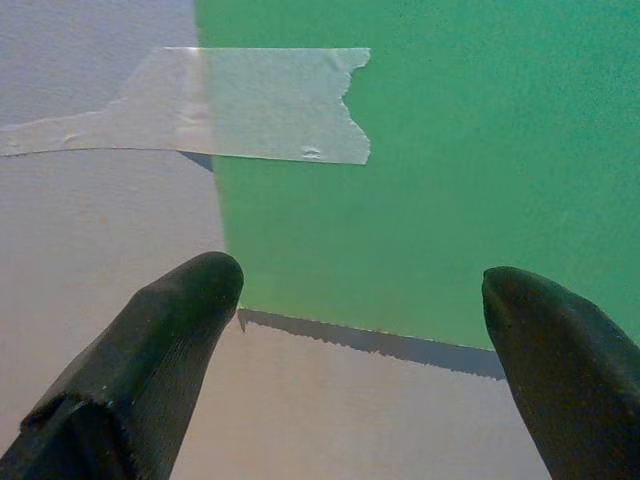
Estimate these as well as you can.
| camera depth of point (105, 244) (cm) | 22.8 |
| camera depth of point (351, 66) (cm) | 15.0 |
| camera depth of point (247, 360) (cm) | 25.7 |
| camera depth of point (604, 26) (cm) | 13.1 |
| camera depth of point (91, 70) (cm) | 17.5 |
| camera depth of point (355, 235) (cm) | 18.7 |
